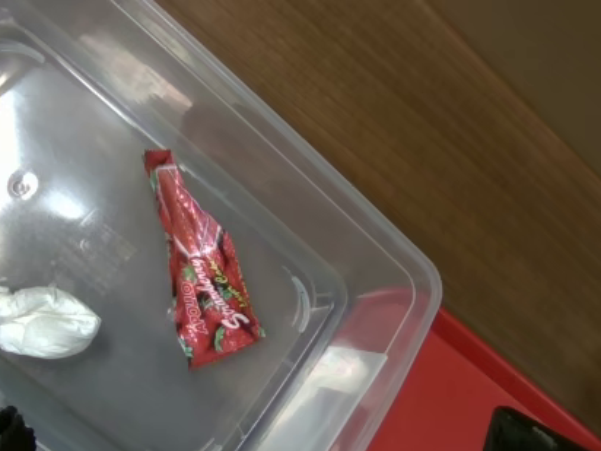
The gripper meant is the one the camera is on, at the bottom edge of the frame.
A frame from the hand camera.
Input: what's the side-to-side gap from the fingers to the red wrapper near (218, 326)
Output: My estimate is 26 millimetres to the left.
Input: What is the forward (approach-axis) distance from the jaw tips to the red wrapper near (218, 326)?
Output: About 178 millimetres.
Input: lateral delta fingertips to the white tissue near (45, 323)
Output: 111 millimetres to the left, approximately.
Input: how far ahead along the gripper direction is the white tissue near (45, 323)
Output: The white tissue near (45, 323): 137 millimetres.
